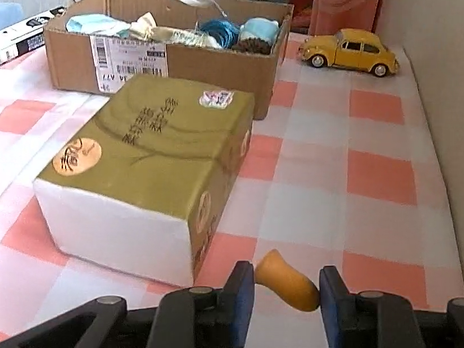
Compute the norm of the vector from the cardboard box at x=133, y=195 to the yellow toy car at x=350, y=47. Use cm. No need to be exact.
34
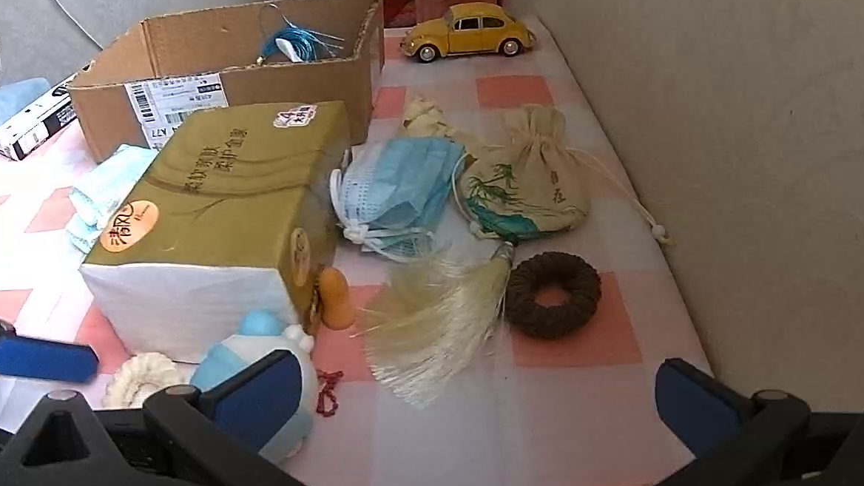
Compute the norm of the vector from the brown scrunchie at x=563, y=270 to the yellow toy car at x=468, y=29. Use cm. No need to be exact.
29
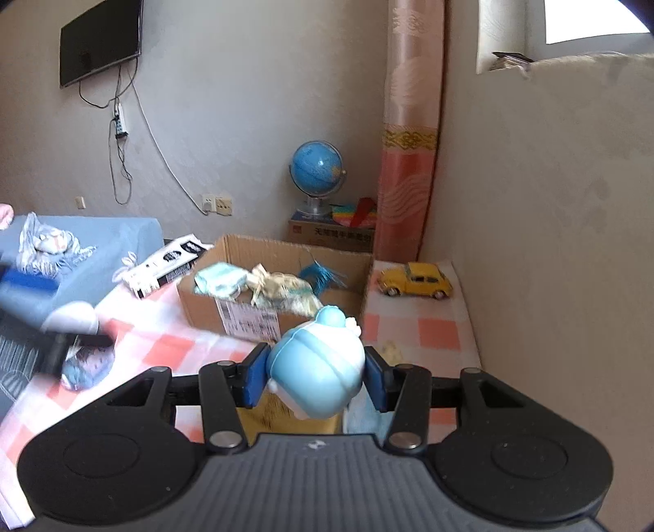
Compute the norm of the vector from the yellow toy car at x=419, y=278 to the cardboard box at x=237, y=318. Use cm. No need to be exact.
27
